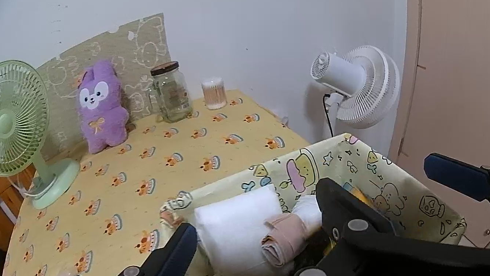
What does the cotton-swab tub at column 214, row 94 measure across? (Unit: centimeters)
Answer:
5.5cm.
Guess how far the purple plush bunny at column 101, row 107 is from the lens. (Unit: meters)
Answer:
0.406m.
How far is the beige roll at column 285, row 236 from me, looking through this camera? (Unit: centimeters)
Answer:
16.0cm.
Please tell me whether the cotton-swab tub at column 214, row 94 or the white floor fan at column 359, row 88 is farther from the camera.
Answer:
The white floor fan.
